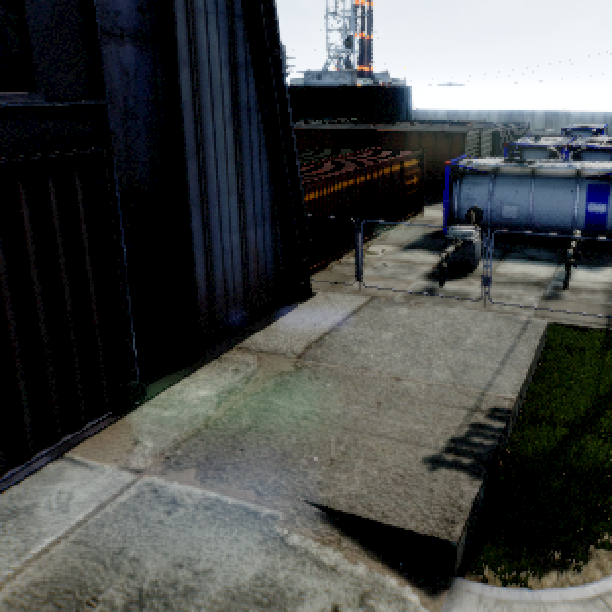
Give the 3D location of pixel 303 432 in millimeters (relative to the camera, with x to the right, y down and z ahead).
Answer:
(0, 1991, 10178)

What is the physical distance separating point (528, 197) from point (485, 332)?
10890mm

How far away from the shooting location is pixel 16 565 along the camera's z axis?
7.76 meters

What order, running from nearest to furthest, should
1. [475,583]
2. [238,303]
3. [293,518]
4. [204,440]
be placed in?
[475,583], [293,518], [204,440], [238,303]

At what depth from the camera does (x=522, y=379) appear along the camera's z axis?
11544mm

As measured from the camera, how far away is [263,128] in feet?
46.1

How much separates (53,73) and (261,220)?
6264 millimetres

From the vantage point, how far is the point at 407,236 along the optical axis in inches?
988

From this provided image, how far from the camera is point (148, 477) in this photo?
926cm

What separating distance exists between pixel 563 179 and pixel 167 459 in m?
18.3

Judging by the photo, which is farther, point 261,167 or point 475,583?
point 261,167

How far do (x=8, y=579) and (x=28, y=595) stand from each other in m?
0.41

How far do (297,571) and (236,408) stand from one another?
3.89 meters

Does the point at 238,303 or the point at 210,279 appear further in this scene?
the point at 238,303

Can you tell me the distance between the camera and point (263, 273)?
14962mm

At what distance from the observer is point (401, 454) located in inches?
372

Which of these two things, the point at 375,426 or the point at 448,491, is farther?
the point at 375,426

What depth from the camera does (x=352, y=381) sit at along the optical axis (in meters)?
11.8

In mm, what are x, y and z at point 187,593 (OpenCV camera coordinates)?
(-1246, 3097, 7163)

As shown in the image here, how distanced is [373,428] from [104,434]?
4.27m

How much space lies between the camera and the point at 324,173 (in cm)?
2194

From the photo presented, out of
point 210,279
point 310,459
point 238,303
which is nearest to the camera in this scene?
point 310,459

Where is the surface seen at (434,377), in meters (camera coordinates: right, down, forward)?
(2.47, 1.34, 11.80)
